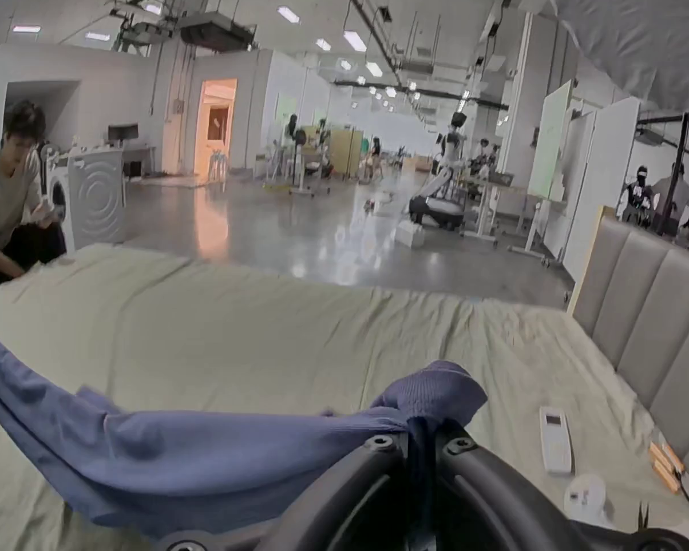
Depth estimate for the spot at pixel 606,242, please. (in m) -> 0.691 m.
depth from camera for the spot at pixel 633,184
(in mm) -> 3063 mm.
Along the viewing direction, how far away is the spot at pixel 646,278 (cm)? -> 50.7 cm.
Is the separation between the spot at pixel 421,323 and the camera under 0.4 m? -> No.
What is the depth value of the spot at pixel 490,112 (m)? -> 5.962 m.
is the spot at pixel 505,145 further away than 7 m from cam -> No.
